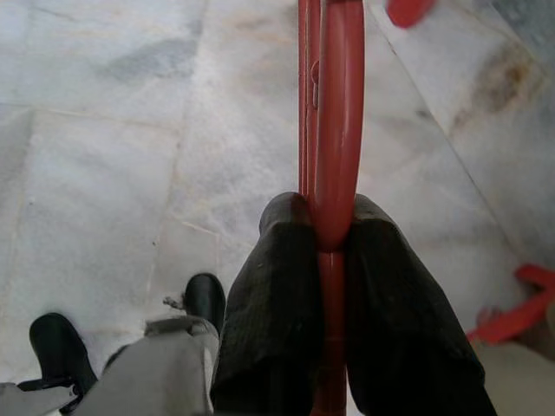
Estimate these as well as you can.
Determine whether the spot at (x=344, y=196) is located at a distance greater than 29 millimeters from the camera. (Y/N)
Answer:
Y
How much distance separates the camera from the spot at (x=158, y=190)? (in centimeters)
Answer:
64.8 centimeters
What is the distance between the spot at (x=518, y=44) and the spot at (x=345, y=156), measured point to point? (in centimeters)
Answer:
94.3 centimeters
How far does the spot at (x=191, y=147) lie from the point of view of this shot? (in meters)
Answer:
0.660 meters
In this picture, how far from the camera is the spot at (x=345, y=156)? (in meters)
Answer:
0.067 meters
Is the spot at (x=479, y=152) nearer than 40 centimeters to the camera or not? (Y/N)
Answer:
N
